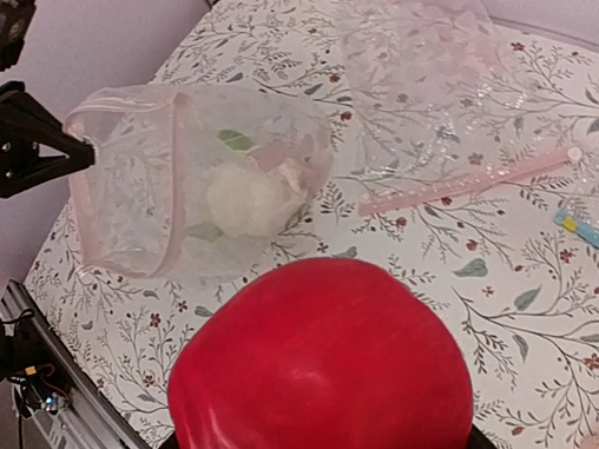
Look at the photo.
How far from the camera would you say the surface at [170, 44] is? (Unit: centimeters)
Somewhere near 78.1 cm.
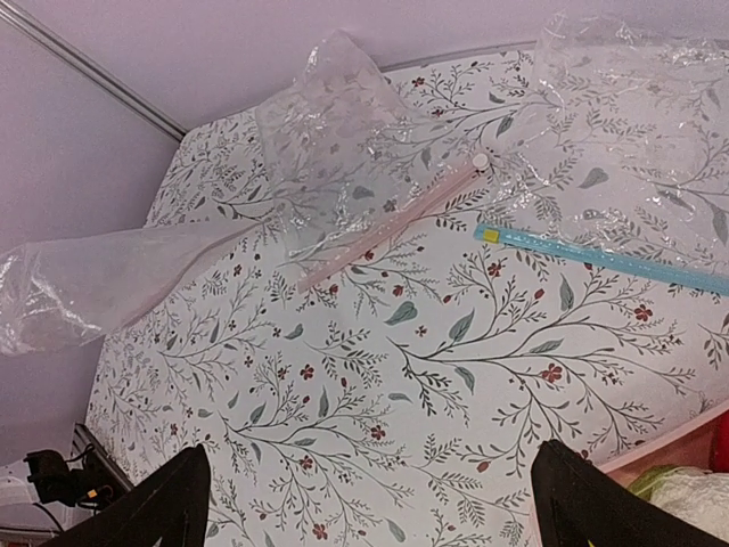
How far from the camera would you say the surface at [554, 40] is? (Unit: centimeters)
Somewhere near 38.5 cm.
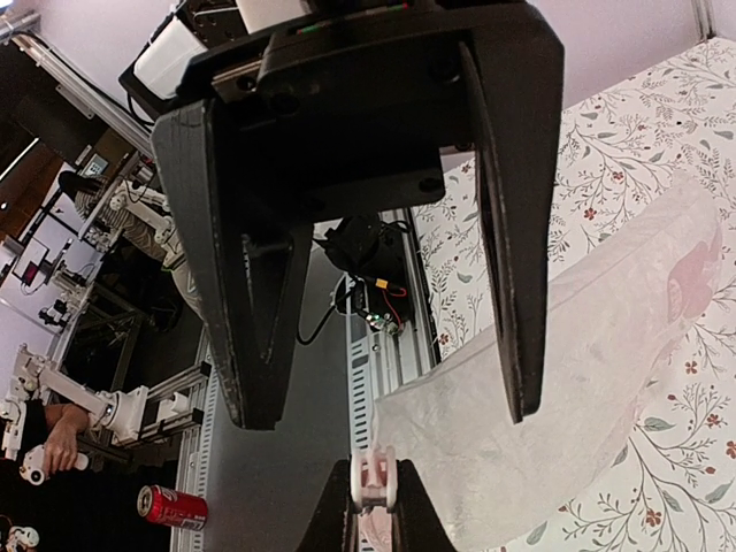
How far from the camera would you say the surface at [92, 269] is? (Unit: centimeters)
Somewhere near 311.4 cm.
